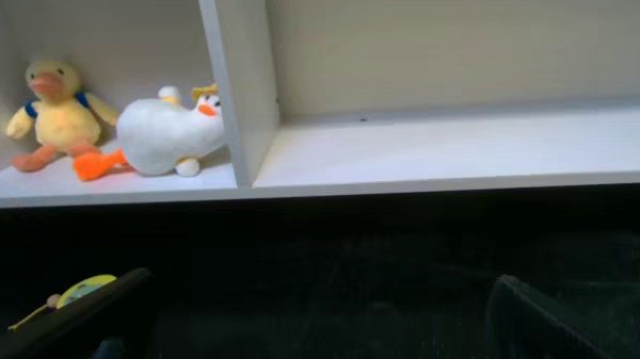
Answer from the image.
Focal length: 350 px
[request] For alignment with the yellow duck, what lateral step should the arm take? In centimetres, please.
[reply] 31.4 cm to the left
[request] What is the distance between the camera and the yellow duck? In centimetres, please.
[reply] 40.7 cm
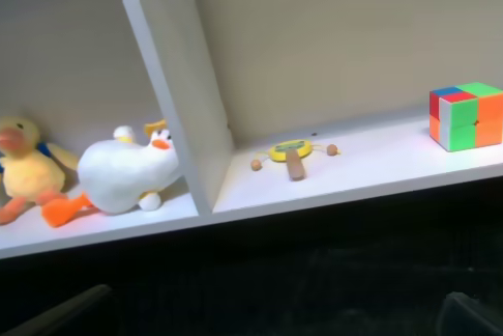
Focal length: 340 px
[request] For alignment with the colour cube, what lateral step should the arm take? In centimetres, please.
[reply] 16.7 cm to the right
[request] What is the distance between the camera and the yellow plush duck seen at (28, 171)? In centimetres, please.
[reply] 41.1 cm
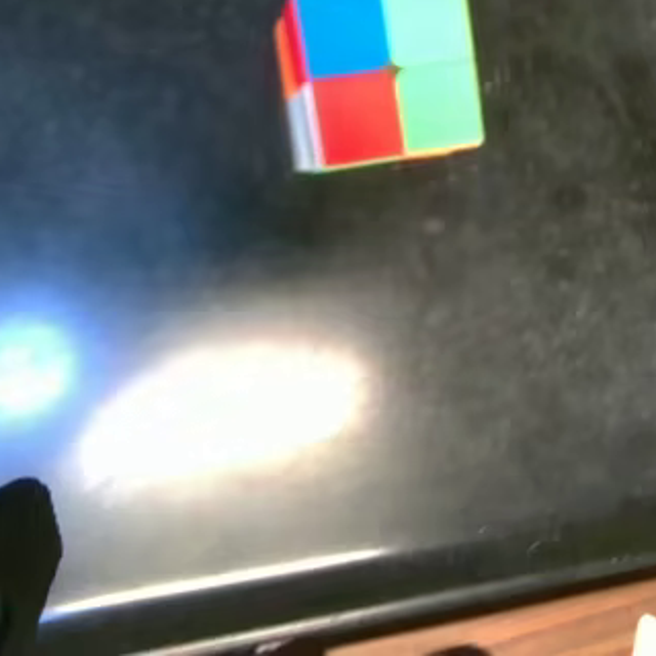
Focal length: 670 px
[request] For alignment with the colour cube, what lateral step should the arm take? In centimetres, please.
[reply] 0.4 cm to the left
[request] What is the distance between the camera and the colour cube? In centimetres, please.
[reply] 18.3 cm
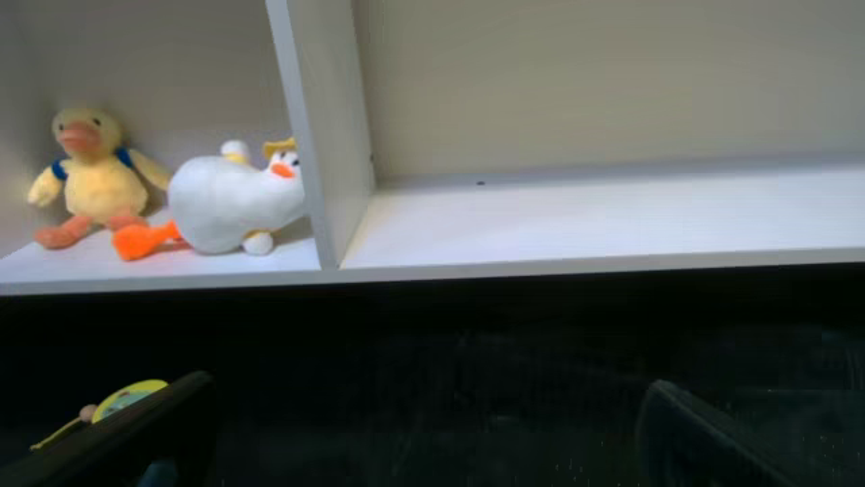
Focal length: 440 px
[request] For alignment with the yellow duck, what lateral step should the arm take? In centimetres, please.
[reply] 30.6 cm to the left
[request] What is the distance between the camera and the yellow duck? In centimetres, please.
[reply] 40.6 cm
